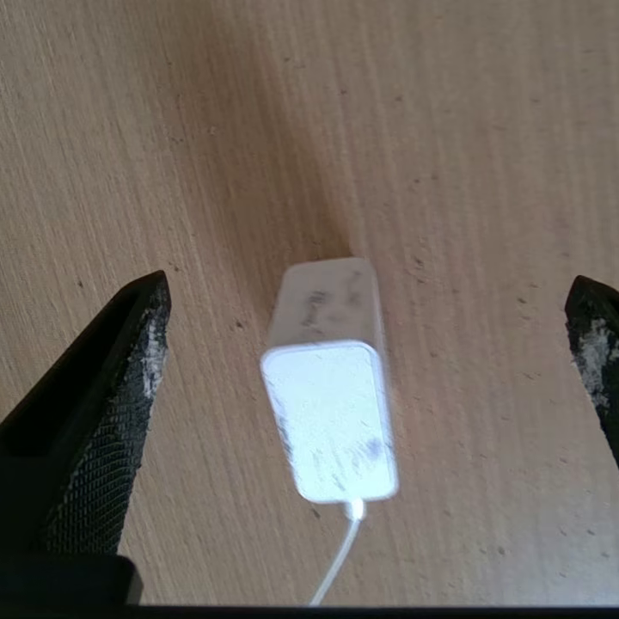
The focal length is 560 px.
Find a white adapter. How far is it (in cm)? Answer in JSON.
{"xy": [323, 362], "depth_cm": 12.8}
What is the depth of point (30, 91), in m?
0.176
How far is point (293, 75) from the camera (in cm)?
16.8
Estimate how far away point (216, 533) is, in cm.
21.1
